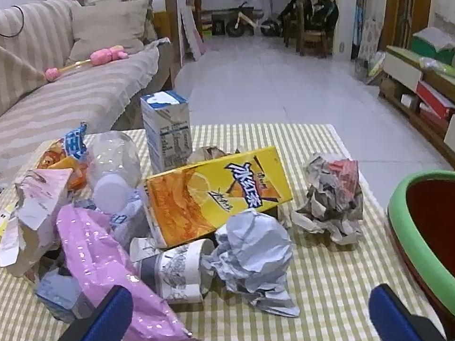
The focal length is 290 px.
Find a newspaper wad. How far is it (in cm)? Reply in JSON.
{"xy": [334, 197], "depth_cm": 24.9}
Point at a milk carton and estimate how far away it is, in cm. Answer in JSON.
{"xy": [168, 131], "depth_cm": 26.9}
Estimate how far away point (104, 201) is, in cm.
21.4
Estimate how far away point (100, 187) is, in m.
0.21
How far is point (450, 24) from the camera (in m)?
1.31
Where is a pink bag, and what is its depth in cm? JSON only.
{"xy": [102, 268], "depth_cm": 15.6}
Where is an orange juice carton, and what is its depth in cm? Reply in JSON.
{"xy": [215, 192], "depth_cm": 22.9}
